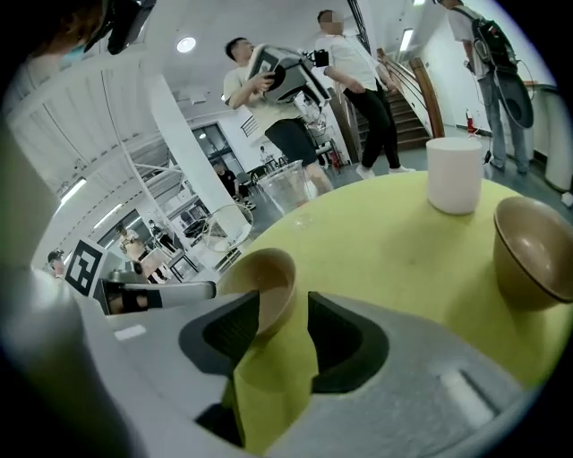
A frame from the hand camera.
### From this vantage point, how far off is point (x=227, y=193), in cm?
I'd estimate 143.0cm.

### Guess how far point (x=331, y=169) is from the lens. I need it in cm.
It's 229.7cm away.

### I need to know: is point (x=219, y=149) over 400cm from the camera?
yes

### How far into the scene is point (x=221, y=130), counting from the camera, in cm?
Maybe 603.3cm.

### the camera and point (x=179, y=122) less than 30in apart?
no

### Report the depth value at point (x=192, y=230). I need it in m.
It's 1.411m away.

